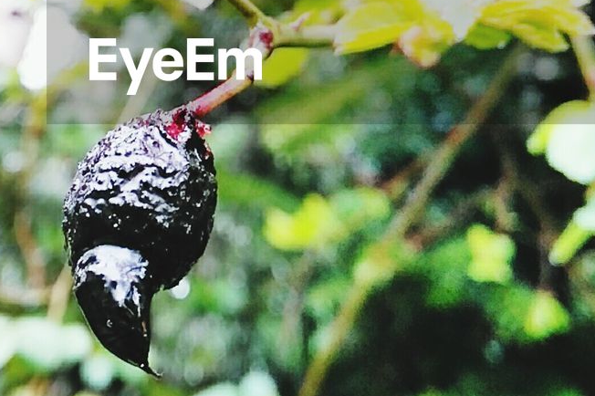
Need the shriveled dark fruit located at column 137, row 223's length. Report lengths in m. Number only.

0.020

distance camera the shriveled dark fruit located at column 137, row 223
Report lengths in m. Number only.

0.074

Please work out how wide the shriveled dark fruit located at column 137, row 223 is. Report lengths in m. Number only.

0.012

